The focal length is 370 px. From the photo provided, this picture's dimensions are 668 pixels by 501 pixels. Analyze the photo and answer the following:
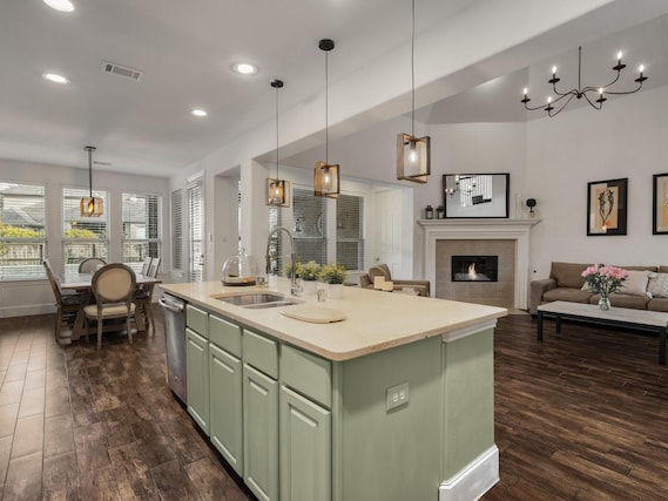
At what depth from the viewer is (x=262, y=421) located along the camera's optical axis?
1.62 m

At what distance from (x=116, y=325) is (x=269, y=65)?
3.98 meters

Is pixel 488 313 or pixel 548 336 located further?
pixel 548 336

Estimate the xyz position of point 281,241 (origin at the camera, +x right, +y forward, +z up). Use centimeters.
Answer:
(-82, 583, 15)

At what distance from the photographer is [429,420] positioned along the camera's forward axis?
1557mm

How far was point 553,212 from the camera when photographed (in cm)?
630

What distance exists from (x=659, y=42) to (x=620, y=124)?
154 cm

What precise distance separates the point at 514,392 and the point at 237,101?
3687 mm

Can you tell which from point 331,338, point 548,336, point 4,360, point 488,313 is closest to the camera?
point 331,338

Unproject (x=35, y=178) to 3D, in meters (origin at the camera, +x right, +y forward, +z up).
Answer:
(-5.07, 6.43, 1.22)

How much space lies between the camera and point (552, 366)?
140 inches

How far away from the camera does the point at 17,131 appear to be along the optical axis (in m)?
4.70

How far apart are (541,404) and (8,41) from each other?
182 inches

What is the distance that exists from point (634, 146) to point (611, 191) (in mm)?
714

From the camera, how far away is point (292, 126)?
390 centimetres

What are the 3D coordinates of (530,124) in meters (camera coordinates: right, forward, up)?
(3.51, 6.54, 2.25)

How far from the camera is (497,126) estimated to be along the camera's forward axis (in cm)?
667

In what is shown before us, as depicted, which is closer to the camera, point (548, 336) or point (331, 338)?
point (331, 338)

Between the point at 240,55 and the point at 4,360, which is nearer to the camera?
the point at 240,55

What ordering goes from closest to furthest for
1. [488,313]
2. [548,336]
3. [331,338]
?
[331,338] < [488,313] < [548,336]

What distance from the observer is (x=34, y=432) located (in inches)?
94.9

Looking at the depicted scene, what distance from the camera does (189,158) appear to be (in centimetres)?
619

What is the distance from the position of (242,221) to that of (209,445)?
315cm
